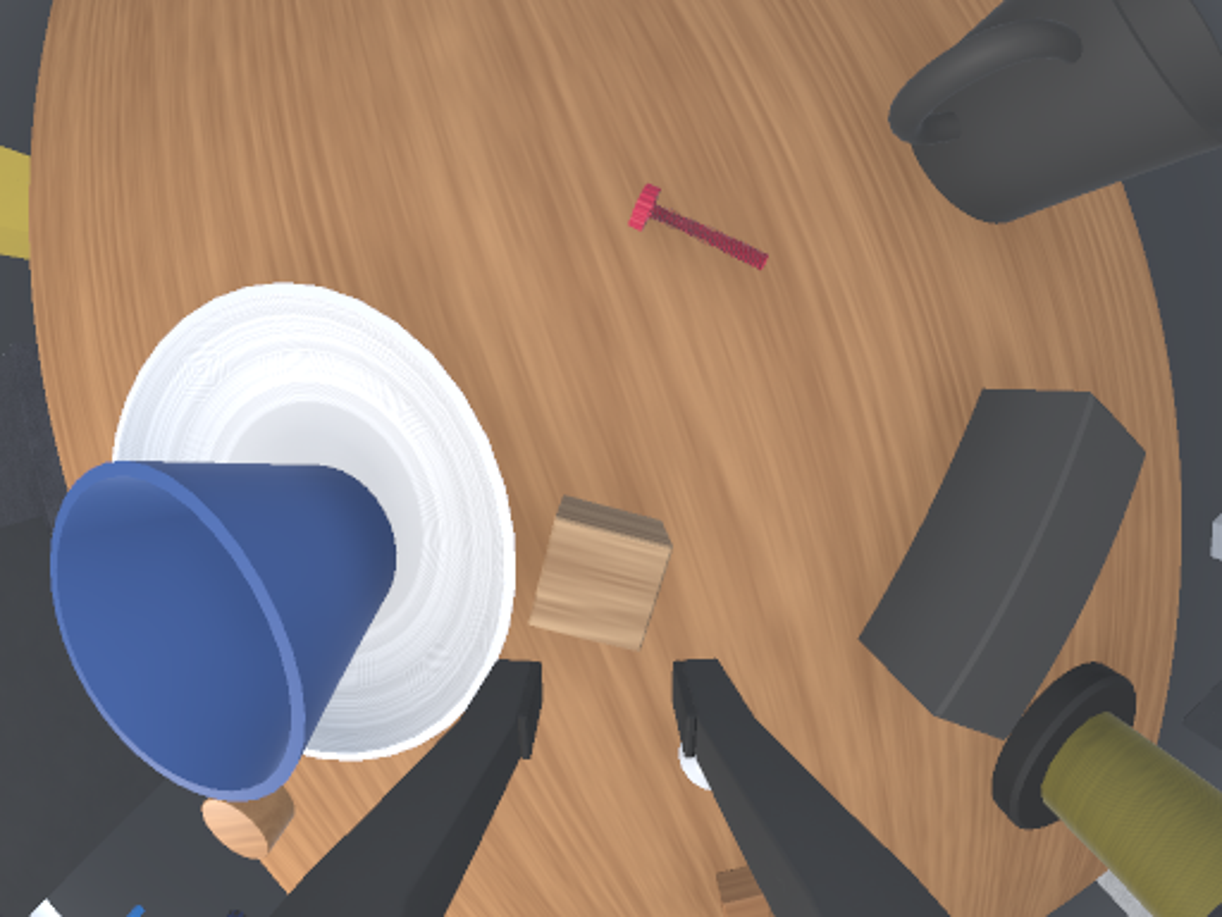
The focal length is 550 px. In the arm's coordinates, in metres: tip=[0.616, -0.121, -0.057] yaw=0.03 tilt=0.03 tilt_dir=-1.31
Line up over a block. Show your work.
Block: pixel (1006, 555)
Going straight down, the gripper lands at: (606, 618)
Error right in the image ~ 0.111 m
Error up in the image ~ 0.017 m
Image right, in the arm's axes = (cos(yaw), sin(yaw)) = (cos(0.03), sin(0.03)) = (1.000, 0.030)
Image up, in the arm's axes = (-sin(yaw), cos(yaw)) = (-0.030, 1.000)
Move = error right * image right + error up * image up = 0.111 * (1.000, 0.030) + 0.017 * (-0.030, 1.000) = (0.110, 0.020) m
Goal = tip + move = (0.616, -0.121) + (0.110, 0.020) = (0.726, -0.101) m
Length of the move = sqrt(0.110**2 + 0.020**2) = 0.112 m
Lined up before moving (within 0.02 m)? 0.112 >= 0.02, so no
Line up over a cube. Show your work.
Cube: pixel (602, 574)
Going straight down, the gripper lands at: (606, 618)
Error right in the image ~ -0.001 m
Error up in the image ~ 0.012 m
Image right, in the arm's axes = (cos(yaw), sin(yaw)) = (cos(0.03), sin(0.03)) = (1.000, 0.030)
Image up, in the arm's axes = (-sin(yaw), cos(yaw)) = (-0.030, 1.000)
Move = error right * image right + error up * image up = -0.001 * (1.000, 0.030) + 0.012 * (-0.030, 1.000) = (-0.001, 0.012) m
Goal = tip + move = (0.616, -0.121) + (-0.001, 0.012) = (0.615, -0.109) m
Length of the move = sqrt((-0.001)**2 + 0.012**2) = 0.012 m
Lined up before moving (within 0.02 m)? 0.012 < 0.02, so yes
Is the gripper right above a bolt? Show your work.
Bolt: pixel (700, 230)
Going straight down, the gripper lands at: (606, 618)
Error right in the image ~ 0.028 m
Error up in the image ~ 0.106 m
Image right, in the arm's axes = (cos(yaw), sin(yaw)) = (cos(0.03), sin(0.03)) = (1.000, 0.030)
Image up, in the arm's axes = (-sin(yaw), cos(yaw)) = (-0.030, 1.000)
Move = error right * image right + error up * image up = 0.028 * (1.000, 0.030) + 0.106 * (-0.030, 1.000) = (0.025, 0.107) m
Goal = tip + move = (0.616, -0.121) + (0.025, 0.107) = (0.641, -0.014) m
Length of the move = sqrt(0.025**2 + 0.107**2) = 0.110 m
Lined up (within 0.02 m)? 0.110 >= 0.02, so no
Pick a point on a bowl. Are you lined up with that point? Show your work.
Bowl: pixel (378, 433)
Going straight down, the gripper lands at: (606, 618)
Error right in the image ~ -0.071 m
Error up in the image ~ 0.047 m
Image right, in the arm's axes = (cos(yaw), sin(yaw)) = (cos(0.03), sin(0.03)) = (1.000, 0.030)
Image up, in the arm's axes = (-sin(yaw), cos(yaw)) = (-0.030, 1.000)
Move = error right * image right + error up * image up = -0.071 * (1.000, 0.030) + 0.047 * (-0.030, 1.000) = (-0.072, 0.045) m
Goal = tip + move = (0.616, -0.121) + (-0.072, 0.045) = (0.544, -0.076) m
Length of the move = sqrt((-0.072)**2 + 0.045**2) = 0.085 m
Lined up (within 0.02 m)? 0.085 >= 0.02, so no
